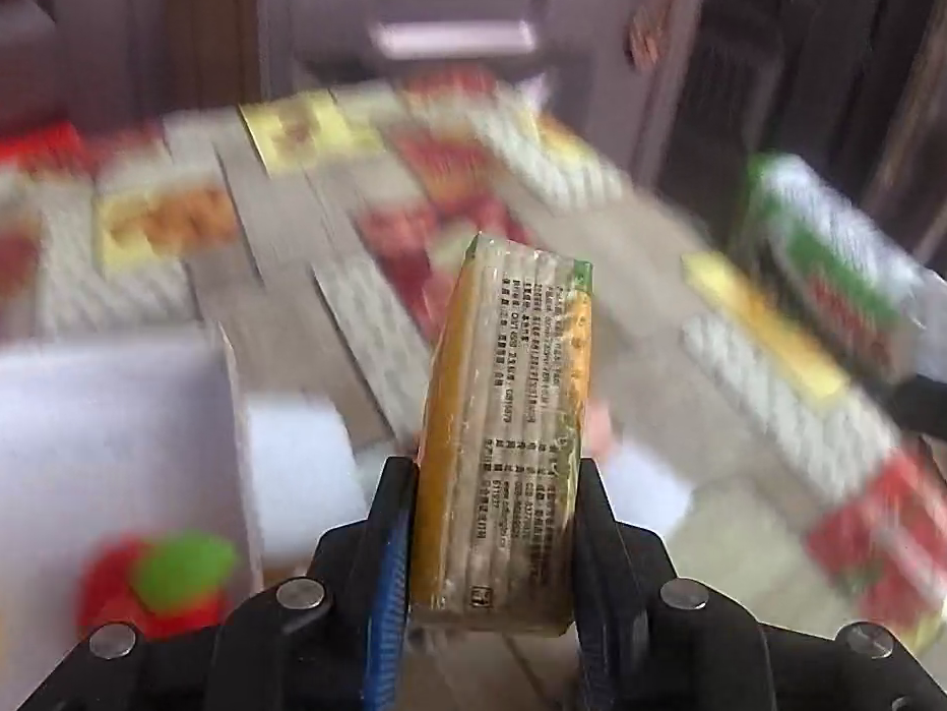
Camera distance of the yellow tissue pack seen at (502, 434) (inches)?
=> 4.2in.
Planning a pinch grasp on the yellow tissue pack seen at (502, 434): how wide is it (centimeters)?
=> 2.8cm.
